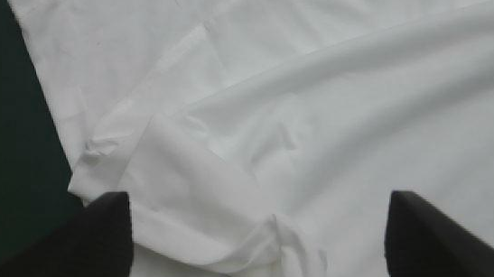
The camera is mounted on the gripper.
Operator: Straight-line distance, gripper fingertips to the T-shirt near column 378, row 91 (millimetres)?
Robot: 235 mm
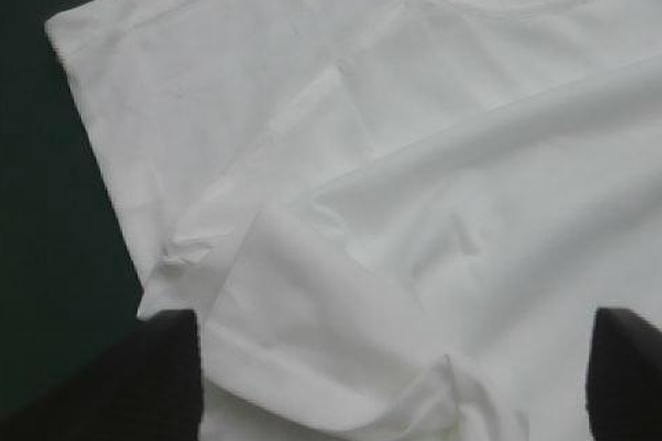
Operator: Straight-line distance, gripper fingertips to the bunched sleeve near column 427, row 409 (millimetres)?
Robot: 191 mm
